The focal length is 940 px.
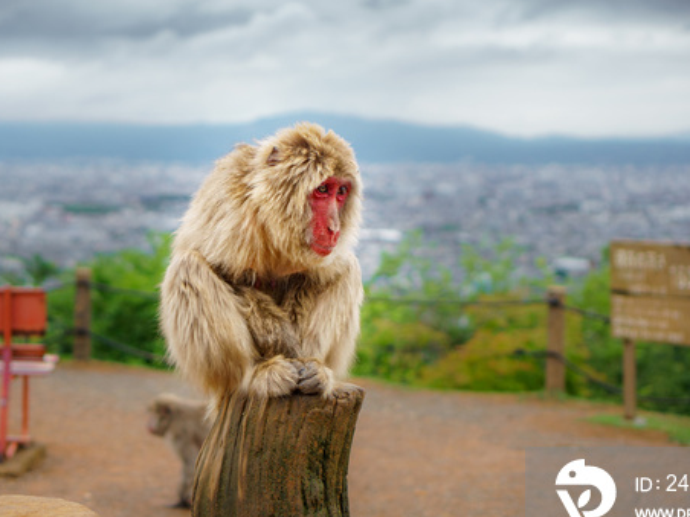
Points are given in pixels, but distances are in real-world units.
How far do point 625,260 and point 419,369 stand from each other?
3434 millimetres

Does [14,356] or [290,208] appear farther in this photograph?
[14,356]

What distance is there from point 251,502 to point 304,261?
2.74 ft

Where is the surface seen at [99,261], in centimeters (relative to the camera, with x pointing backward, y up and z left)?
(-1169, -4, 308)

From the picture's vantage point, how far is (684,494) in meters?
6.45

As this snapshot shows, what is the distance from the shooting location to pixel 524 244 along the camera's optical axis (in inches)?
512

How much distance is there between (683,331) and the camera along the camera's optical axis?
26.7 ft

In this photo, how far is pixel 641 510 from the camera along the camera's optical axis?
6.09 metres

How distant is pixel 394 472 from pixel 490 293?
208 inches

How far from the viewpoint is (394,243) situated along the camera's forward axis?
12776 millimetres

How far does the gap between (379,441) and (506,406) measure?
1.93 metres

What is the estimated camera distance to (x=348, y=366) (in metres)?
3.77

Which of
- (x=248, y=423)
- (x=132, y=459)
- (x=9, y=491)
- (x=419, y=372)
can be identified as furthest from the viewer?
(x=419, y=372)

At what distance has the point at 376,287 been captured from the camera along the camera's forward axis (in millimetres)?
12495

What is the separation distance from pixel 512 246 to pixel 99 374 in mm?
5782

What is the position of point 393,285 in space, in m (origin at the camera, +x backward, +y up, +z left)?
(-12.21, -0.36, -0.62)

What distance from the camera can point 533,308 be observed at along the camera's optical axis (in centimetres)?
1149

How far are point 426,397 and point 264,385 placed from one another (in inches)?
263

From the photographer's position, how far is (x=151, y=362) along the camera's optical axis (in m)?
10.7

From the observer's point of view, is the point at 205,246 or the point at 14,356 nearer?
the point at 205,246

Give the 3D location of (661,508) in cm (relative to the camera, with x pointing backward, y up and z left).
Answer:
(-619, -161, -203)

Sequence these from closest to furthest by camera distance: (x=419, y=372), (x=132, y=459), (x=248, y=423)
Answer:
(x=248, y=423) → (x=132, y=459) → (x=419, y=372)

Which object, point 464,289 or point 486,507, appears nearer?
point 486,507
